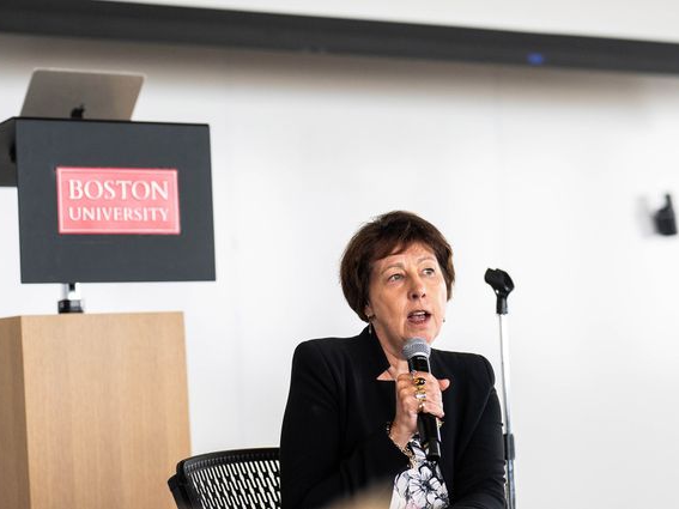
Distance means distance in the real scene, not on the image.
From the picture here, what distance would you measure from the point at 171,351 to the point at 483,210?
5330 millimetres

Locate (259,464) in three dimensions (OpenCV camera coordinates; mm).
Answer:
(-181, 472, 5066)

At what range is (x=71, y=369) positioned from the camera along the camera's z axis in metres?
5.16

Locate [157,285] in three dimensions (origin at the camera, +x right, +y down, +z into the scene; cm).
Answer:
(-74, 13, 919)

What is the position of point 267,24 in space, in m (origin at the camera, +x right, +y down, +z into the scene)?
(-0.29, -0.93, 9.10)

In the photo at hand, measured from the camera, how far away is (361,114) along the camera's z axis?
1020cm

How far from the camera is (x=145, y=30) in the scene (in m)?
8.67

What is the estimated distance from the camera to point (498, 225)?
1068cm

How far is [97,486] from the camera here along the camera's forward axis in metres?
5.19

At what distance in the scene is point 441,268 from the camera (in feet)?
15.3

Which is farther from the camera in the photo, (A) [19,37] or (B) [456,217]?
(B) [456,217]

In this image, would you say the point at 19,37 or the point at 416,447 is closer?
the point at 416,447

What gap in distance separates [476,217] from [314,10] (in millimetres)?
1652

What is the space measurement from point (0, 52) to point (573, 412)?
3.59m

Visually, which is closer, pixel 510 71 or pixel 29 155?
pixel 29 155

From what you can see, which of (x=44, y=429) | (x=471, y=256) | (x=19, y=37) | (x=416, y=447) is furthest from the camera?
(x=471, y=256)

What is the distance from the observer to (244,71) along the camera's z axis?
9.70 m

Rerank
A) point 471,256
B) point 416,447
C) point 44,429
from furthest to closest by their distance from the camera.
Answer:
point 471,256 → point 44,429 → point 416,447

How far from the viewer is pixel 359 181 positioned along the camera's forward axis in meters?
10.1

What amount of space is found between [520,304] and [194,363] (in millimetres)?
1986

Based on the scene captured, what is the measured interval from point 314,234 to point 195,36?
1.37 meters

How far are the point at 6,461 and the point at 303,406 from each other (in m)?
1.15

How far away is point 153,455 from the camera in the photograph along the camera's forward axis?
534 centimetres
